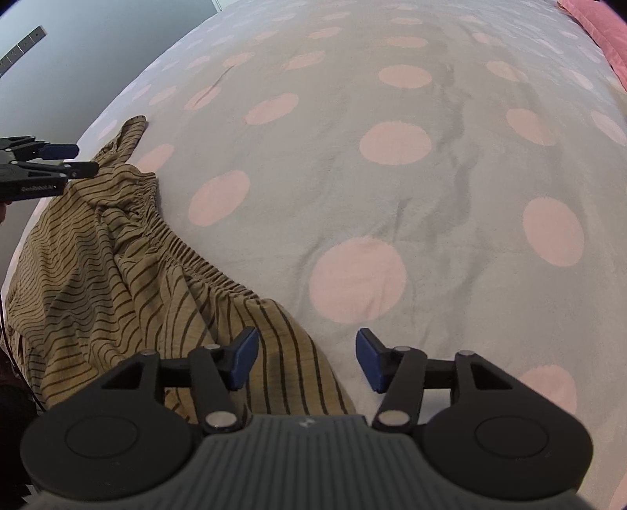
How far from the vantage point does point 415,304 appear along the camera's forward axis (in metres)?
0.188

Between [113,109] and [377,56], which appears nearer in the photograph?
[377,56]

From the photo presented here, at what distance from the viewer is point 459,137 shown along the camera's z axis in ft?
0.804

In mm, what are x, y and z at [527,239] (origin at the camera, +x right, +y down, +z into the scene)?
(172, -19, 184)

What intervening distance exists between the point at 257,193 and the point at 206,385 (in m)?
0.224

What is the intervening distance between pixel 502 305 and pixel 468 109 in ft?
0.740

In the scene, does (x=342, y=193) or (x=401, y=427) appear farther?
(x=342, y=193)

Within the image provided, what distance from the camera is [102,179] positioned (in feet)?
1.073

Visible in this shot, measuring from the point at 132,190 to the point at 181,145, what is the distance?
9.8 centimetres

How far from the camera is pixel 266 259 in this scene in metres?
0.234

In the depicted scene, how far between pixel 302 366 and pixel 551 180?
0.898ft

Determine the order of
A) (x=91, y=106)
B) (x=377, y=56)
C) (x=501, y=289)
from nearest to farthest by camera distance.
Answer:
1. (x=501, y=289)
2. (x=377, y=56)
3. (x=91, y=106)

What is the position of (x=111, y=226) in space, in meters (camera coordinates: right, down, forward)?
(-0.232, -0.043, 0.289)

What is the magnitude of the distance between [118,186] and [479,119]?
17.31 inches

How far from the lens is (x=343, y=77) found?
339 mm

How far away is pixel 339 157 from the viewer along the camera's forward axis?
0.266 metres

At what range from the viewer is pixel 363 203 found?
0.773ft

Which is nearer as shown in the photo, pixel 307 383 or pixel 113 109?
pixel 307 383

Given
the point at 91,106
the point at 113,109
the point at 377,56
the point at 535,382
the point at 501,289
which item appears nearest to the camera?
the point at 535,382

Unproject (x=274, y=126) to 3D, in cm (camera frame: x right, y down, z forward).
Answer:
(-4.0, -16.0, 31.5)

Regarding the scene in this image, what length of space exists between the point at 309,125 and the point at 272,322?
0.756ft

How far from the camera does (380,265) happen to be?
0.207 m

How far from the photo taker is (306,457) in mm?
46
